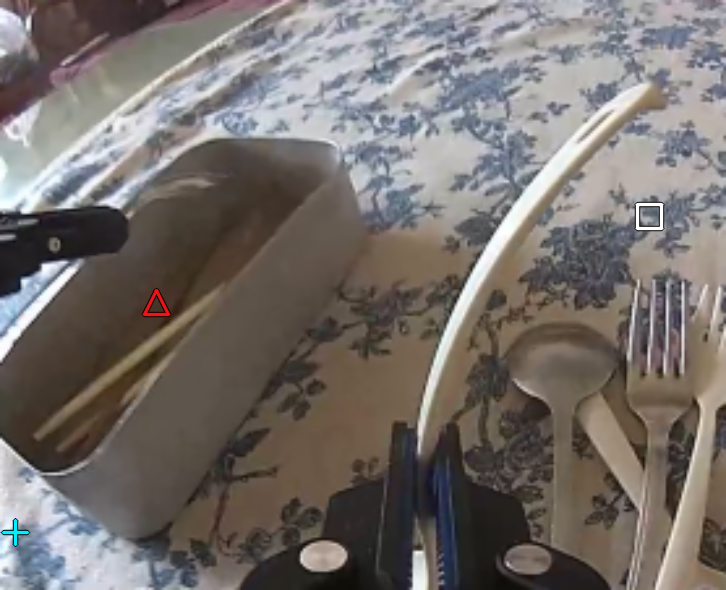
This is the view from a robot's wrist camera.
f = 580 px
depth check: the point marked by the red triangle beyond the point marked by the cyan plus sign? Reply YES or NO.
YES
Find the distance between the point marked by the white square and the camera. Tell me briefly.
Depth: 0.272 meters.
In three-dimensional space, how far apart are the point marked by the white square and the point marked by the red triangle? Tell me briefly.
About 0.277 meters, straight-line.
